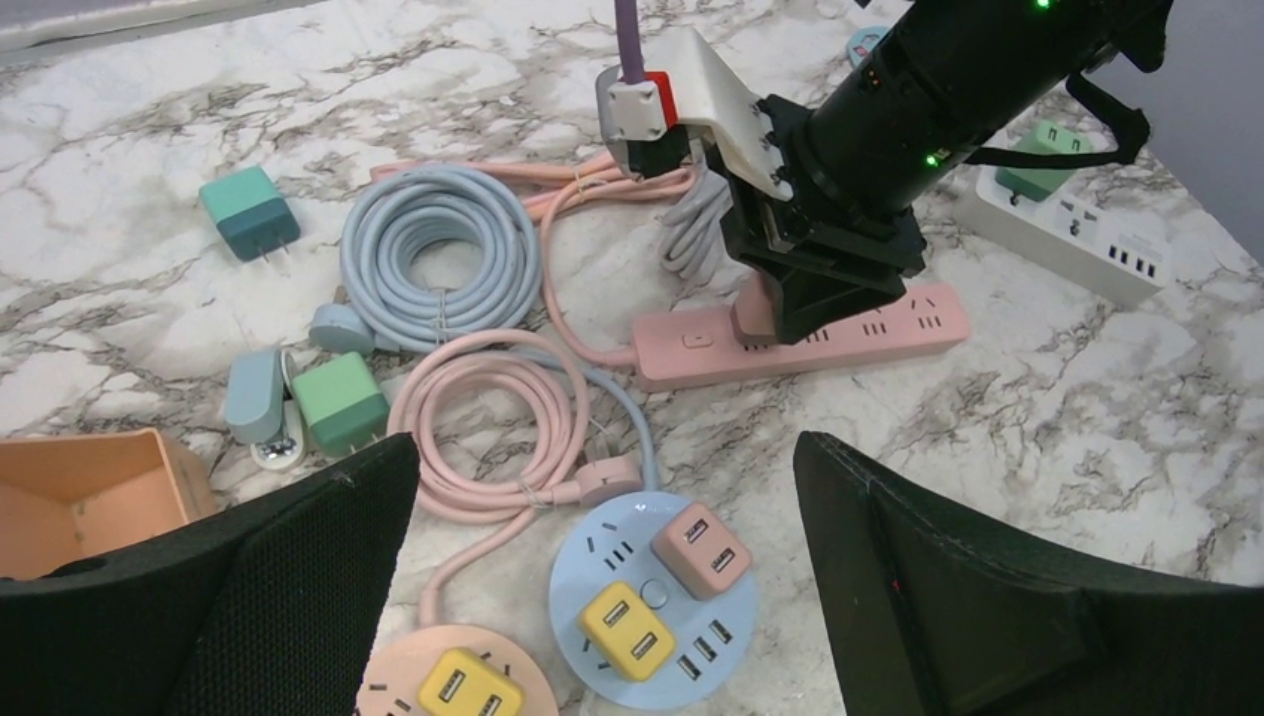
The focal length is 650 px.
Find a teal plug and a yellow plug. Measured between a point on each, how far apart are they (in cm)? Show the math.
Teal plug: at (243, 202), depth ≈ 39.0 cm
Yellow plug: at (620, 625), depth ≈ 28.1 cm
Difference in the image plane ≈ 31.5 cm
Depth difference = 39.0 - 28.1 = 10.9 cm
Total distance = sqrt(difference in the image plane^2 + depth difference^2) = sqrt(31.5^2 + 10.9^2) = 33.3 cm
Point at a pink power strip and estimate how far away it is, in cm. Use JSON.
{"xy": [690, 354], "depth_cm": 39.3}
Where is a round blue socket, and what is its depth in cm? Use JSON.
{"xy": [607, 555], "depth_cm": 33.6}
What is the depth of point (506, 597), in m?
0.347
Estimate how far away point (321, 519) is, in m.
0.102
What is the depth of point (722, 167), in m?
0.275
